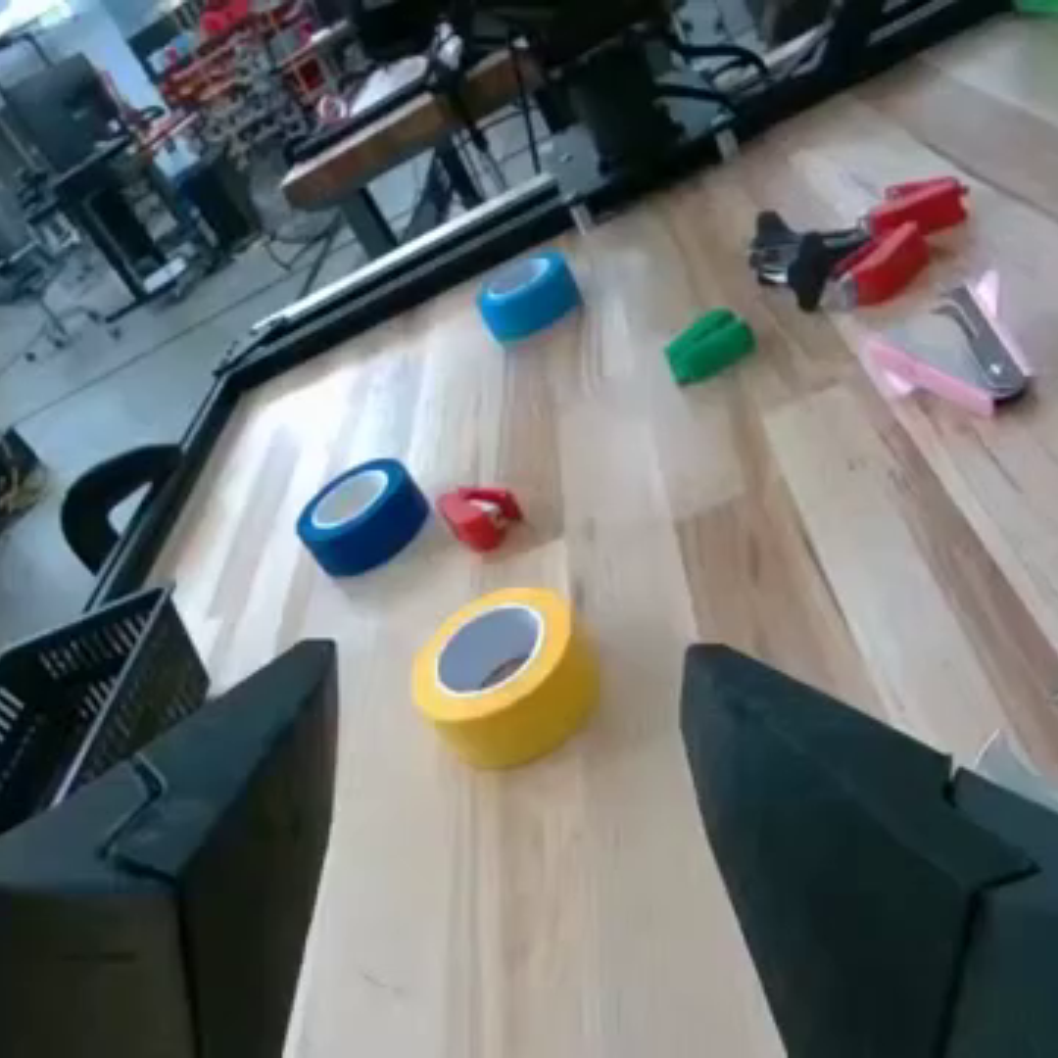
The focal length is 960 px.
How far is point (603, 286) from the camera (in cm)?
57.8
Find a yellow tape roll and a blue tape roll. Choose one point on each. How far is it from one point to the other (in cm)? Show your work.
Yellow tape roll: at (504, 665), depth ~ 32.0 cm
Blue tape roll: at (365, 512), depth ~ 44.8 cm
Offset across the image ~ 7.9 cm
Depth offset = 44.8 - 32.0 = 12.8 cm
Straight-line distance = sqrt(offset across the image**2 + depth offset**2) = sqrt(7.9**2 + 12.8**2) = 15.0 cm
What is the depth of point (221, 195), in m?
4.793
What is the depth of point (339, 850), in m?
0.321
